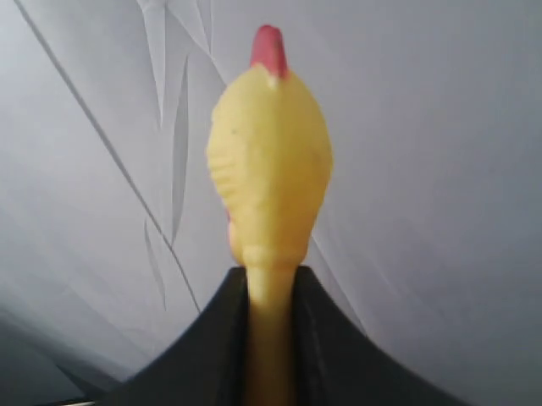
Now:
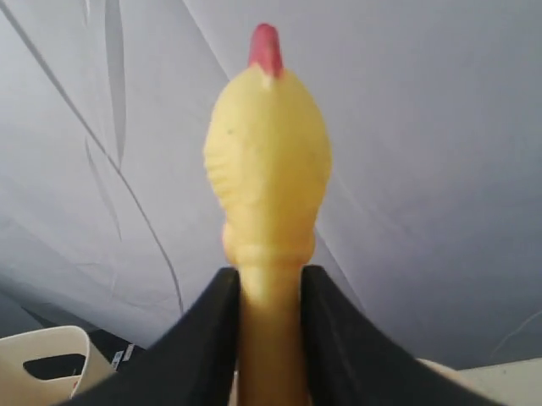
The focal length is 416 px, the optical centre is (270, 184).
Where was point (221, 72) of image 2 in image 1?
hidden
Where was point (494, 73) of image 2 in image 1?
[514, 180]
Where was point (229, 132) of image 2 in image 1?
moved
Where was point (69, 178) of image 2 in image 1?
[125, 252]
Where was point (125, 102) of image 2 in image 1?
[184, 191]
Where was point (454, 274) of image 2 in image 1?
[484, 357]
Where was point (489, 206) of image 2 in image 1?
[516, 295]
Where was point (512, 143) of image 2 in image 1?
[535, 240]
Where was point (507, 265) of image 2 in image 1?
[535, 350]
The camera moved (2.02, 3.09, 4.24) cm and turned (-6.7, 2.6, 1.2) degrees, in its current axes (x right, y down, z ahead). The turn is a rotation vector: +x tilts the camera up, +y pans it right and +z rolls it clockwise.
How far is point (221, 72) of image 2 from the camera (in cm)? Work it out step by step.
In image 1: hidden, so can't triangulate
Depth ~ 32.0 cm
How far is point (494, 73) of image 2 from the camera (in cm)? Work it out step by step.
In image 1: (514, 180)
Lens distortion: small
Without the rotation = (514, 180) rotated by (6.7, -2.6, -1.2) degrees = (491, 127)
Parallax in y = 127 - 73 = 54 px
Pixels from centre = 127 - 184 = -57 px
Depth = (focal length * move down - pixels from centre * move ahead) / parallax = (416 * 3.09 - (-57) * 4.24) / 54 = (1285.44 - (-241.68)) / 54 = 1527.12 / 54 = 28.3 cm
